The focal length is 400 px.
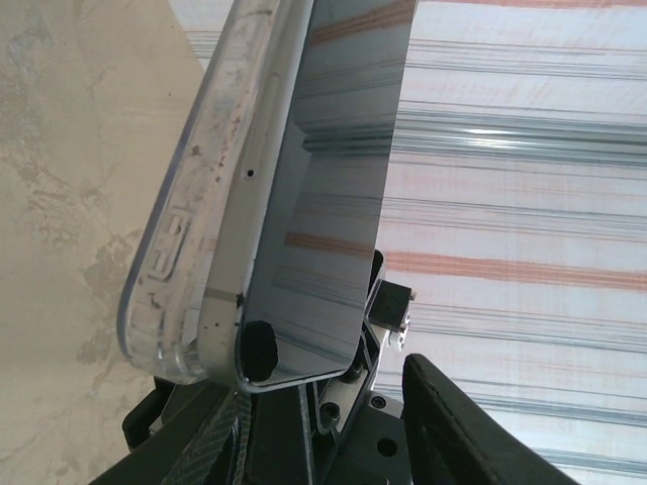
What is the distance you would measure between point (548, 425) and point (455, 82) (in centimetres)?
58.0

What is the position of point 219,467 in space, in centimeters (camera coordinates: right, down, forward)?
(-2.1, 4.7, 8.1)

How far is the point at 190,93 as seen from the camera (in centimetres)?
62.5

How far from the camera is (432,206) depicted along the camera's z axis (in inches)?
28.90

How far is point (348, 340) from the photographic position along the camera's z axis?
12.3 centimetres

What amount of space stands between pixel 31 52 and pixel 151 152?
20.4 cm

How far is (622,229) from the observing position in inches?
27.87

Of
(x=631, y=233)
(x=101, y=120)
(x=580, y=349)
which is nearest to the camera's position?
(x=101, y=120)

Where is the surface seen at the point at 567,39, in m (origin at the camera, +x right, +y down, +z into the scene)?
(0.337, -0.272, 0.530)

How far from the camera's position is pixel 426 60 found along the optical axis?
0.595 meters

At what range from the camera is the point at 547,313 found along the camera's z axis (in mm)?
680

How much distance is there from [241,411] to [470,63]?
638 mm

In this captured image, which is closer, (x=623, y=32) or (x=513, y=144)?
(x=623, y=32)

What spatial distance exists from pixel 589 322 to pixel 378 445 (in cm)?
70.2

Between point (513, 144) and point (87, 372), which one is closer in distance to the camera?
point (87, 372)

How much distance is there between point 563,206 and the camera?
0.723 metres

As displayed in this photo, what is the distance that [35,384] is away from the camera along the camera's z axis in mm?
356
